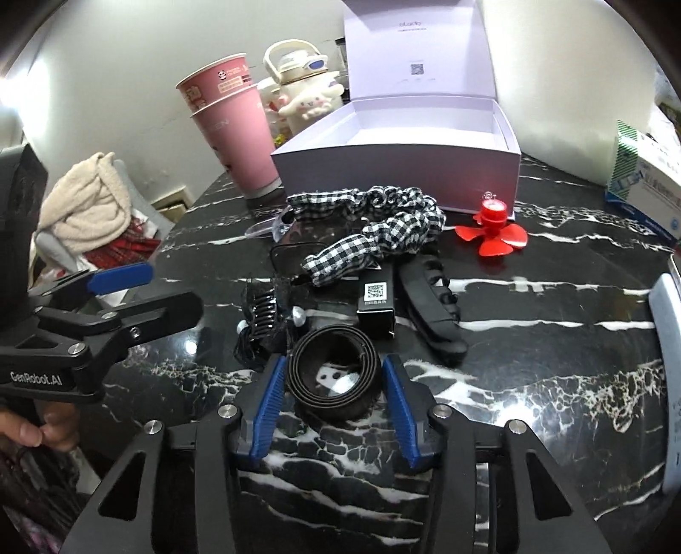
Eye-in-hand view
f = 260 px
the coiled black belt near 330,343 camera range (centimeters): 12.8
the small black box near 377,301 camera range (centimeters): 12.6
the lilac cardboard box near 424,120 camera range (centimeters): 31.5
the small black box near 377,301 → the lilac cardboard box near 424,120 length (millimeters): 339
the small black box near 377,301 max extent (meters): 0.037
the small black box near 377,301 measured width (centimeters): 1.7
